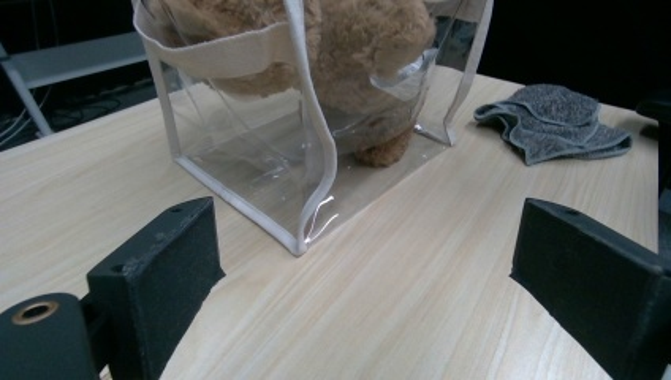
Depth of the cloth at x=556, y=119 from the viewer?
16.8 in

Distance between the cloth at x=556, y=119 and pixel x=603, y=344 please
17.2 in

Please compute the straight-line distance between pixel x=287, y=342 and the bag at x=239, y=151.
9.4 in

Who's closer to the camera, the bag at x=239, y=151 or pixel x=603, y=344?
pixel x=603, y=344

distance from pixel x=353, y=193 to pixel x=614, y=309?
10.8 in

